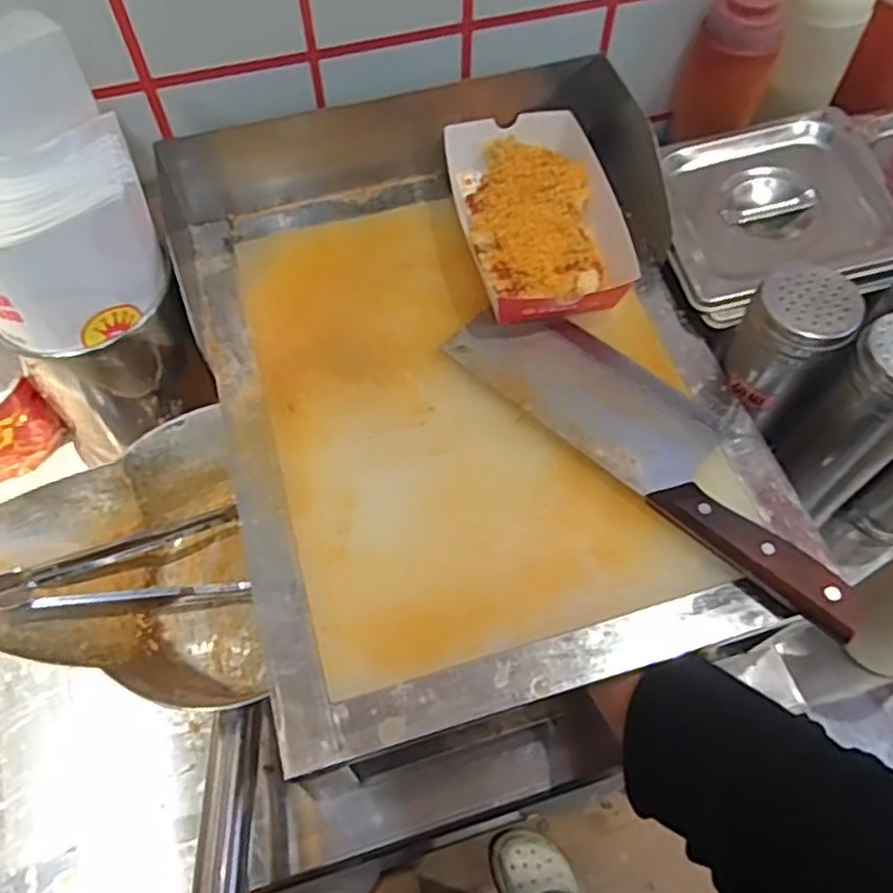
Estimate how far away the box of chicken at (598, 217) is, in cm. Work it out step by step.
Opposite edges: (520, 113), (586, 312)
True size ≈ 15.7 cm
Size in pixels = √((586 − 520)² + (312 − 113)²) = 210 px
Focal length ≈ 730 px
Depth = focal length × true size / size in pixels = 730 × 15.7 / 210 = 54.6 cm
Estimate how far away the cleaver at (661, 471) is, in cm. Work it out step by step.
Opposite edges: (462, 328), (855, 620)
True size ≈ 31.2 cm
Size in pixels = √((855 − 462)² + (620 − 328)²) = 490 px
Depth = focal length × true size / size in pixels = 730 × 31.2 / 490 = 46.5 cm
